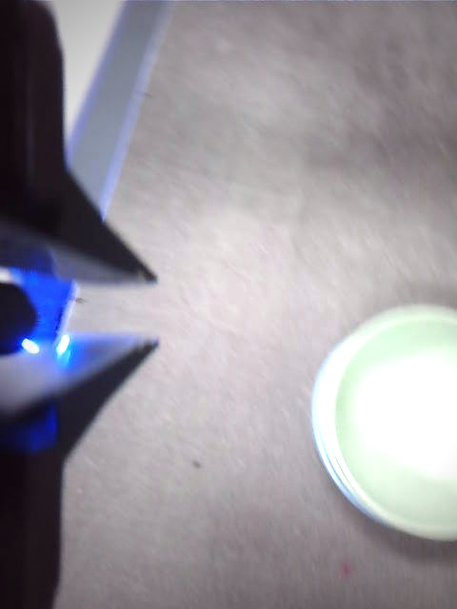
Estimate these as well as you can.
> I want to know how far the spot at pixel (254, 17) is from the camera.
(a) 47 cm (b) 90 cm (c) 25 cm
(a) 47 cm
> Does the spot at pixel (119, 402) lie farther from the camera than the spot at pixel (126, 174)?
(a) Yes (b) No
(b) No
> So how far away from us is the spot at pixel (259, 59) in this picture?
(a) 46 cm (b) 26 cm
(a) 46 cm
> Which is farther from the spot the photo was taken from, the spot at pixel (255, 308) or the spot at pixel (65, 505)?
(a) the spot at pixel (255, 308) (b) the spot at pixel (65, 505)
(a) the spot at pixel (255, 308)
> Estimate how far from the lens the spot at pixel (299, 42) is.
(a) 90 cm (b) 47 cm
(b) 47 cm
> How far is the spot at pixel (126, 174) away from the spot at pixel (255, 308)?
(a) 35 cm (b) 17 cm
(b) 17 cm
